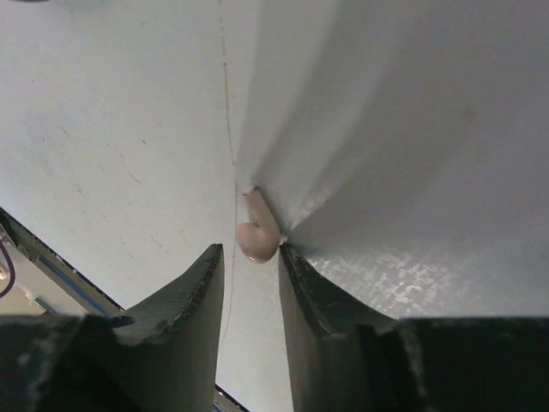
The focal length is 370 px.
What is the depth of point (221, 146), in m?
0.133
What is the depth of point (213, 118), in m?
0.127
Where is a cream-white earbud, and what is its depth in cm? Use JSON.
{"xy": [256, 235], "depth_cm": 14.0}
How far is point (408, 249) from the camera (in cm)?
11.1
